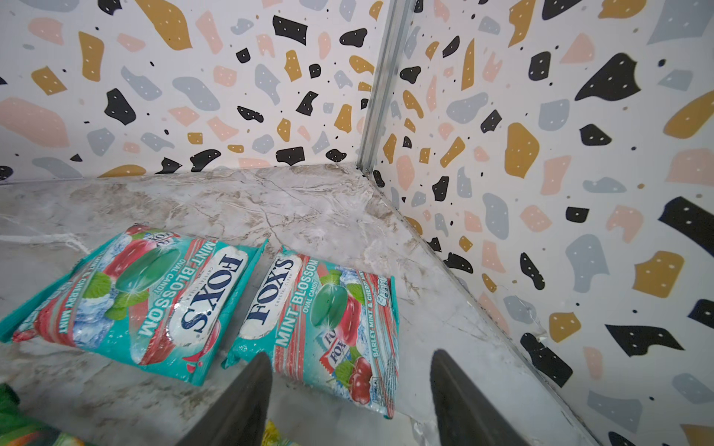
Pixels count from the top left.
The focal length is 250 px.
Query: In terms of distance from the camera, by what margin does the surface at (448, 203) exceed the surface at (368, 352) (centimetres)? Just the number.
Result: 18.6
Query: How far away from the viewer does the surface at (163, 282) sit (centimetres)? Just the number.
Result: 21.5
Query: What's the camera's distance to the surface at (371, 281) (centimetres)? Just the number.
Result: 27.8
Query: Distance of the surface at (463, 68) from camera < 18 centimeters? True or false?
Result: false
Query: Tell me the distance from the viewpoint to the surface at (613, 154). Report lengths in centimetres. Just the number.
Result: 24.0
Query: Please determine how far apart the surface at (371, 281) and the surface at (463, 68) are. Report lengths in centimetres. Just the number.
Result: 31.0
